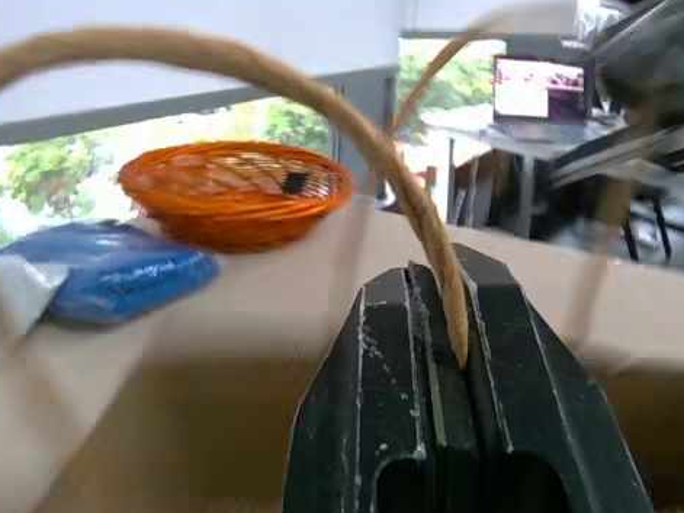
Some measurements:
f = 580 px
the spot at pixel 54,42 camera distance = 67 millimetres
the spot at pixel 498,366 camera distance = 62 millimetres
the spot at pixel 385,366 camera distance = 64 millimetres
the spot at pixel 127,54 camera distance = 65 millimetres
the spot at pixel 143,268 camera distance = 504 millimetres
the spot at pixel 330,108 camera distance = 66 millimetres
